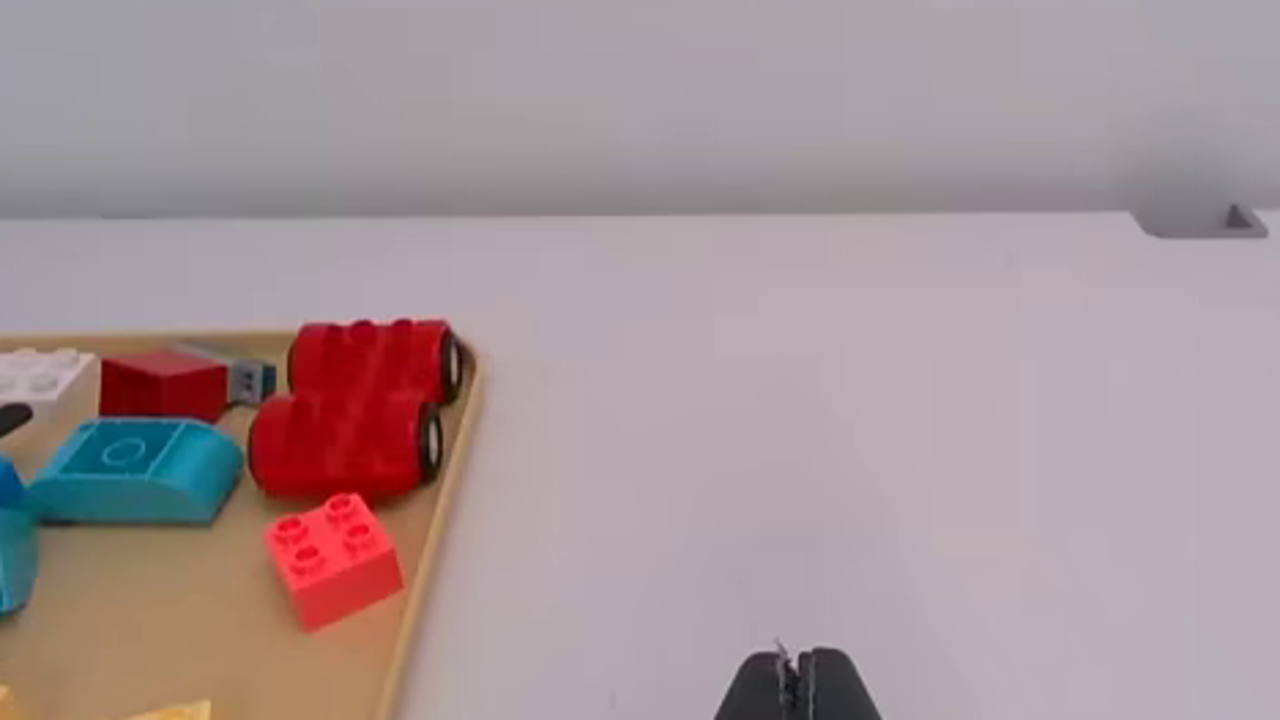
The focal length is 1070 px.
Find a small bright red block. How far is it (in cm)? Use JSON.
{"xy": [335, 554], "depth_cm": 33.1}
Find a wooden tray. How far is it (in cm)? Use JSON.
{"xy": [146, 617], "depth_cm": 33.3}
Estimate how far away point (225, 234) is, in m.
0.54
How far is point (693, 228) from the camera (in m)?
0.55
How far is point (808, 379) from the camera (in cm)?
44.4
